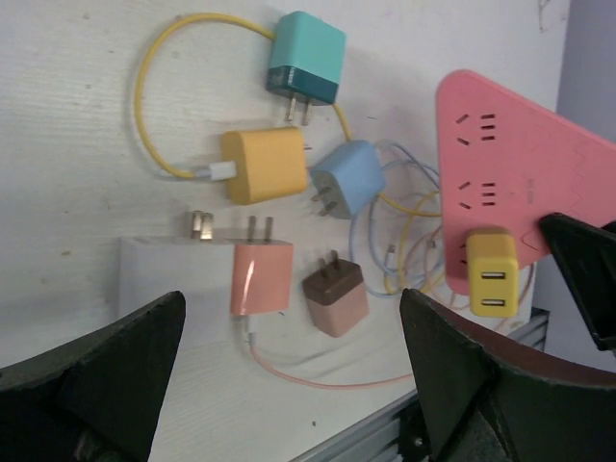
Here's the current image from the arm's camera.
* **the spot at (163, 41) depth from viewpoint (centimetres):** 19
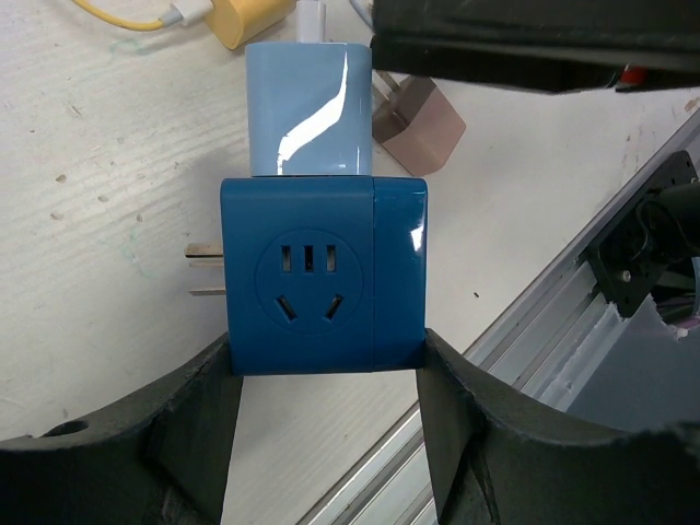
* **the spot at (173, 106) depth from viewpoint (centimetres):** 19
